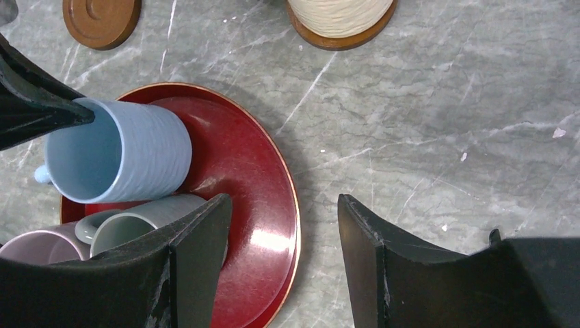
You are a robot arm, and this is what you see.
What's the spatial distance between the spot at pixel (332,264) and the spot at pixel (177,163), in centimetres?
around 18.5 centimetres
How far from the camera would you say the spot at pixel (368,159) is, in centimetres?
around 28.8 centimetres
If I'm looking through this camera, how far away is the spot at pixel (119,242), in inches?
around 11.0 inches
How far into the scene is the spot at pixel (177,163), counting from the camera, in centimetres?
around 29.4 centimetres
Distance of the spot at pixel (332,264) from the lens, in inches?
around 11.8 inches
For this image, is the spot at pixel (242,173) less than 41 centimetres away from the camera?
yes
